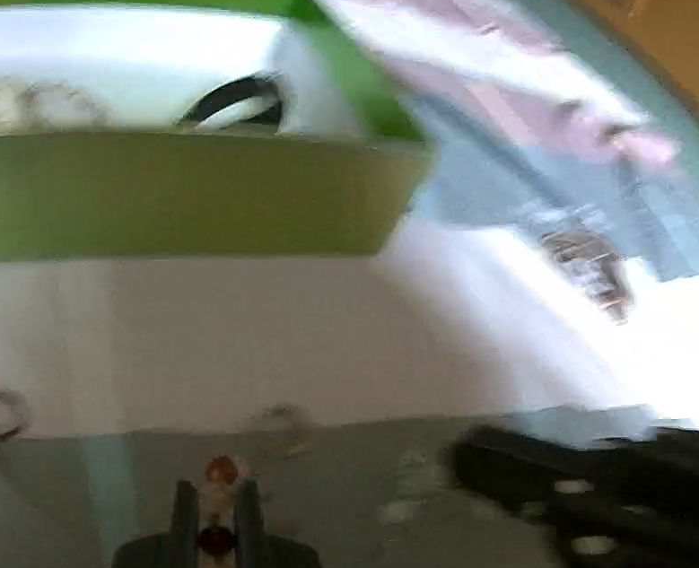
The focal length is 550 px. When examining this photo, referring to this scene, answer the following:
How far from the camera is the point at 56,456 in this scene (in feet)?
0.539

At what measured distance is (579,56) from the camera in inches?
35.76

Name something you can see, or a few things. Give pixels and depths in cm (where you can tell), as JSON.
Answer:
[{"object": "black band", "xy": [242, 93]}, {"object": "green box", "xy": [114, 201], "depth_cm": 20.5}]

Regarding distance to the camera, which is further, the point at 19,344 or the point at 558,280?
the point at 558,280

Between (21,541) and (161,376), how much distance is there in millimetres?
84

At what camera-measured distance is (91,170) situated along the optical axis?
7.42 inches

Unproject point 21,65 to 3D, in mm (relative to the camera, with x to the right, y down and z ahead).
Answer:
(-205, -154, 299)

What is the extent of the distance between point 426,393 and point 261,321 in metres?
0.083

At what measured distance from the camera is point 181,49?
0.357 metres

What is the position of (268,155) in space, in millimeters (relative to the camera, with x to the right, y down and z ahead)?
(-31, -52, 217)

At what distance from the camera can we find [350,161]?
235mm

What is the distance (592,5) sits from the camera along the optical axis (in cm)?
138.3

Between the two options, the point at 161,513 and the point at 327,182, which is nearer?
the point at 161,513

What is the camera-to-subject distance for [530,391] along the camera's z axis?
28.0cm

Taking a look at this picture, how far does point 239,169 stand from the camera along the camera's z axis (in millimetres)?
217

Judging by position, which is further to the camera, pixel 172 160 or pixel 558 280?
pixel 558 280

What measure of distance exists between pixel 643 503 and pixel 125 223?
0.217 meters

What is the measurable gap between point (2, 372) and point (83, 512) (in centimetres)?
6.4
